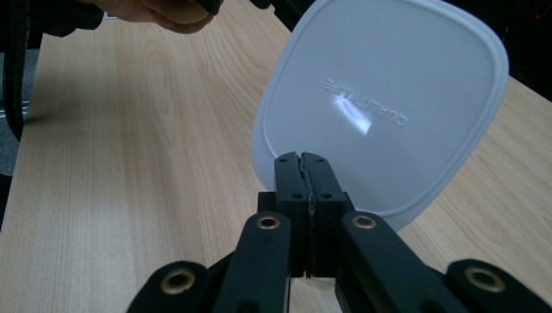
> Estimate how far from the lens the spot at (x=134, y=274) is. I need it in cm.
18.9
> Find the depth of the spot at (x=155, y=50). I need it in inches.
14.5
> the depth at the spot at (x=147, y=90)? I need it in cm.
31.5
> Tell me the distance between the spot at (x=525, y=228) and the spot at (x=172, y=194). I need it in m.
0.301
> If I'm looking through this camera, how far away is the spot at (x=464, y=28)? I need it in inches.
2.9
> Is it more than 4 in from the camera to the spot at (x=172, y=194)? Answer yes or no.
yes
